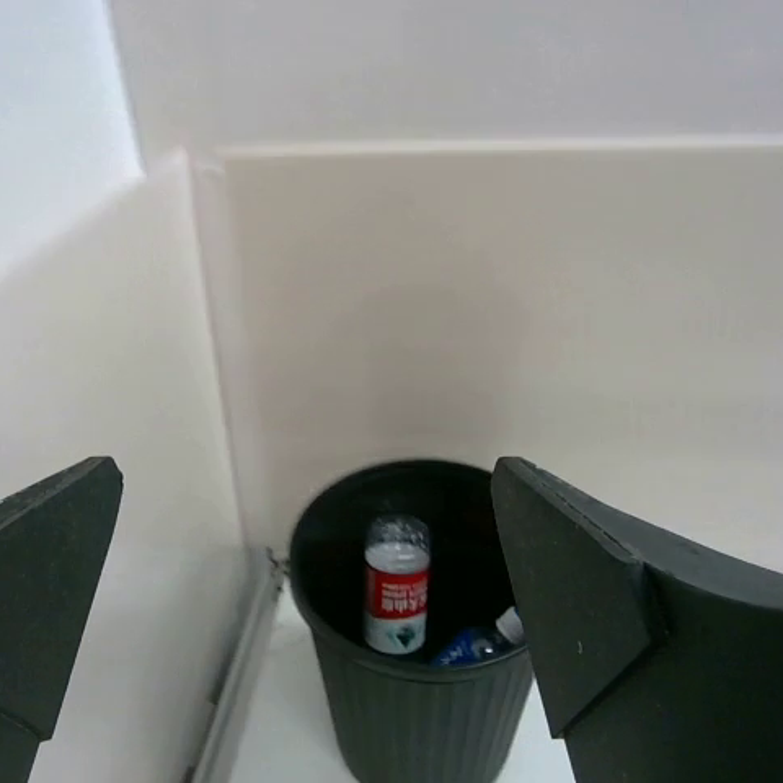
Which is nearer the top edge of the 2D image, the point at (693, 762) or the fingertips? The fingertips are nearer the top of the 2D image than the point at (693, 762).
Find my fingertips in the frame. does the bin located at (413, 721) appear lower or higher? The bin located at (413, 721) is lower in the frame.
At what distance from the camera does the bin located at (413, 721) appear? Maybe 49.6 cm.
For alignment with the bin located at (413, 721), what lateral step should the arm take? Just about 6.3 cm right.
